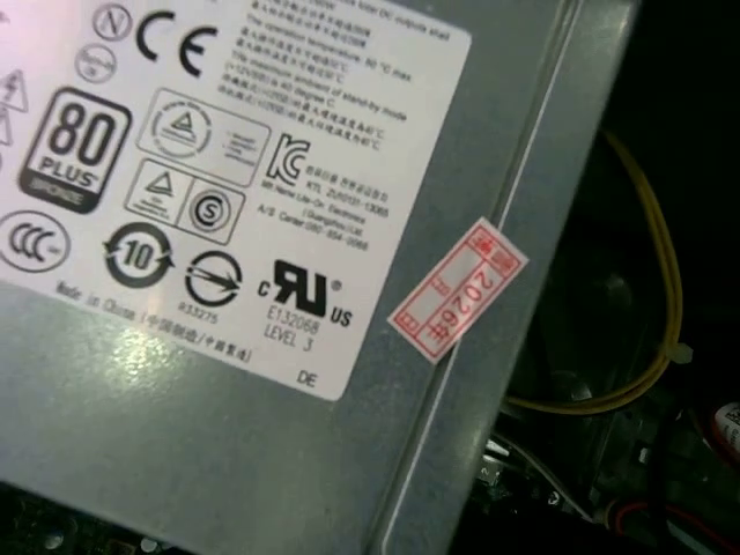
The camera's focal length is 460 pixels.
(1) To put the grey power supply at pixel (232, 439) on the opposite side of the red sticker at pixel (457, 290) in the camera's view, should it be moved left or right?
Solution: right
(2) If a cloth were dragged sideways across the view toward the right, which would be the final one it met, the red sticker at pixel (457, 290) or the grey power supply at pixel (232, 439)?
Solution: the red sticker
